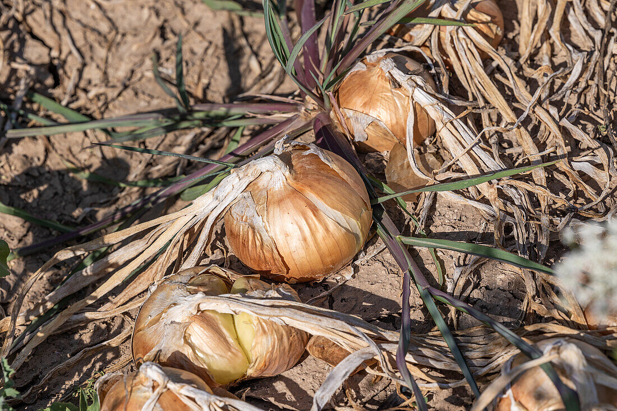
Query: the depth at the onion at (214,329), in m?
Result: 0.249 m
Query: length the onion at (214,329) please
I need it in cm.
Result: 7.2 cm
